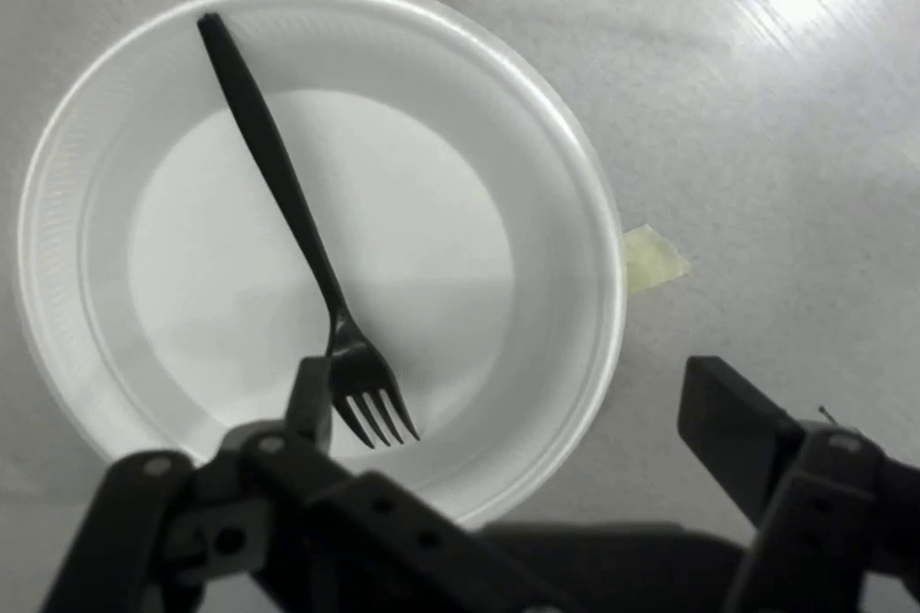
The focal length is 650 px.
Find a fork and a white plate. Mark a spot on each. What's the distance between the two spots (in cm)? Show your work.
Fork: pixel (293, 201), depth ≈ 22.9 cm
White plate: pixel (418, 205), depth ≈ 24.0 cm
Difference in the image plane ≈ 4.5 cm
Depth difference = 24.0 - 22.9 = 1.1 cm
Straight-line distance = √(difference in the image plane² + depth difference²) = √(4.5² + 1.1²) = 4.6 cm
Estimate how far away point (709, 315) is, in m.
0.248
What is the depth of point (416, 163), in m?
0.235
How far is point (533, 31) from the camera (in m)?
0.221
